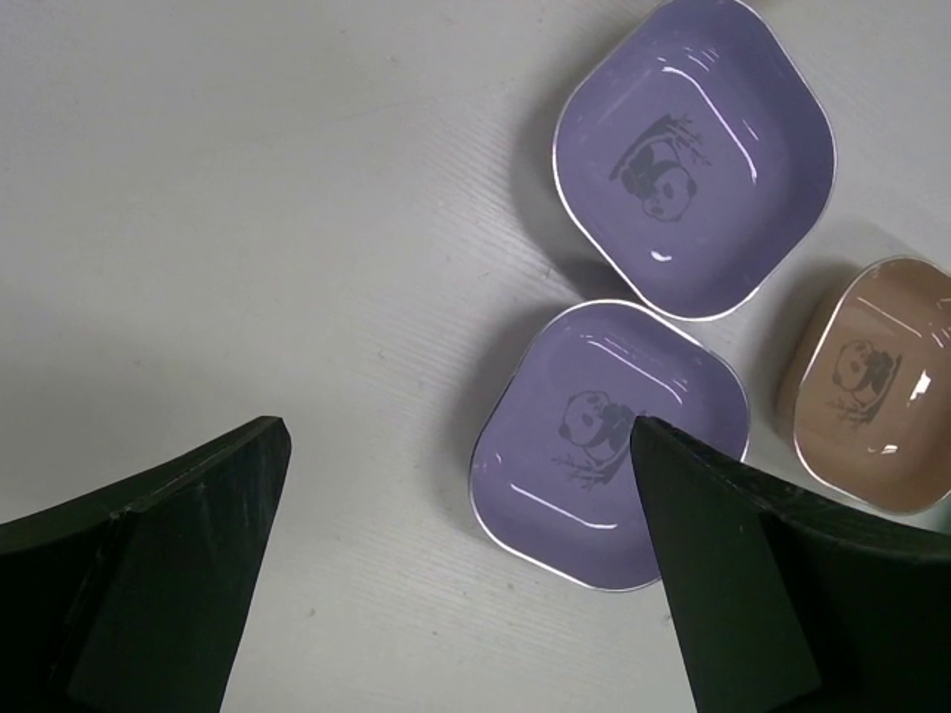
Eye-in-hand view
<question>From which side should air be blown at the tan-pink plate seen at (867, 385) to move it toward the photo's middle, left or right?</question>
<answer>right</answer>
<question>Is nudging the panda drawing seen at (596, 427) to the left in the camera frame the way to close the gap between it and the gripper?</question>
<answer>yes</answer>
